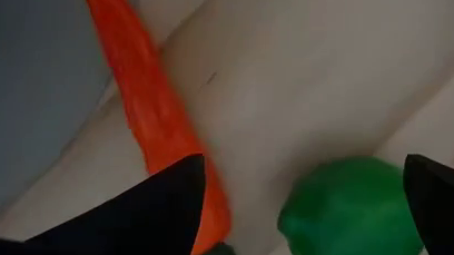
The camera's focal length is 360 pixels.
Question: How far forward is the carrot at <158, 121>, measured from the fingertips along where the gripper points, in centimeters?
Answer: 6.8

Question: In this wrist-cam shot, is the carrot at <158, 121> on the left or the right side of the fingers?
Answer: left

